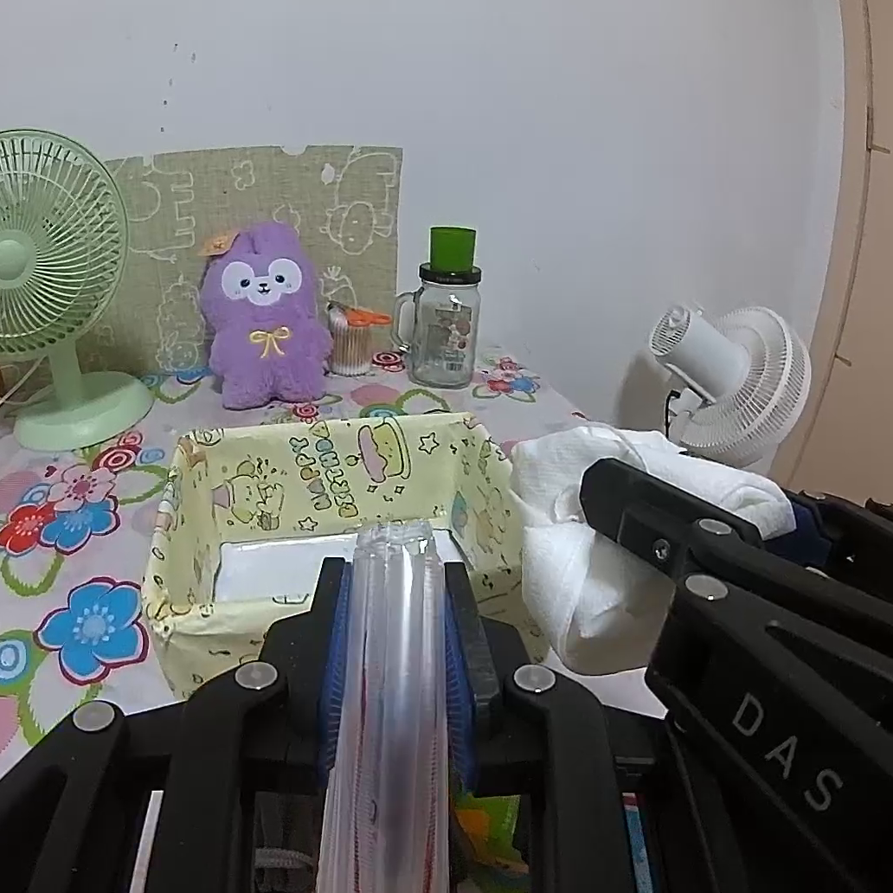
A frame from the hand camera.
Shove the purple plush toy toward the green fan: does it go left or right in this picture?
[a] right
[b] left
b

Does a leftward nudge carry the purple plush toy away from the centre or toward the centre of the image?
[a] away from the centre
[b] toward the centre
a

